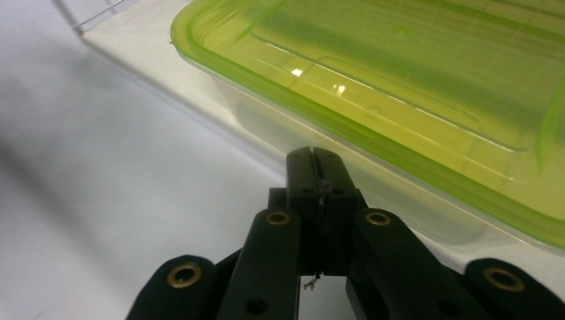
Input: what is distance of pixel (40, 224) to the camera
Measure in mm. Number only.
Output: 136
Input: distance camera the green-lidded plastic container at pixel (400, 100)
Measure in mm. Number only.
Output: 169
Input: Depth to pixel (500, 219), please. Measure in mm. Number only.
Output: 72
